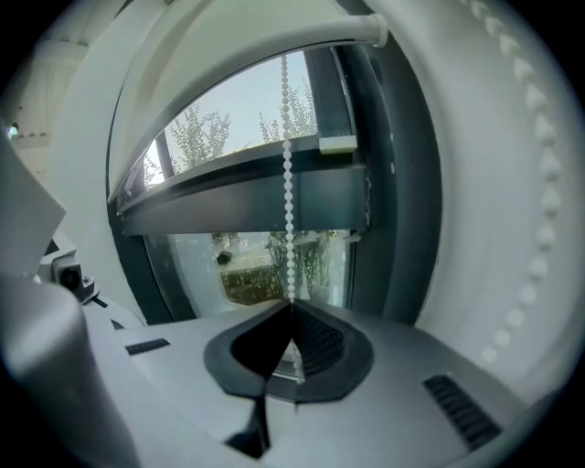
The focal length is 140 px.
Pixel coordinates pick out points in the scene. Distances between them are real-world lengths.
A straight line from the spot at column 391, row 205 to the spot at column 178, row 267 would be 77.5 centimetres long.
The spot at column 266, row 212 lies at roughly 15.1 centimetres from the camera.
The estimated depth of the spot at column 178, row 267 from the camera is 52.8 centimetres.
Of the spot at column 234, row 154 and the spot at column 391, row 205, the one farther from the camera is the spot at column 234, row 154.
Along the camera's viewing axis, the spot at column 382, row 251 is 9.8 centimetres out.
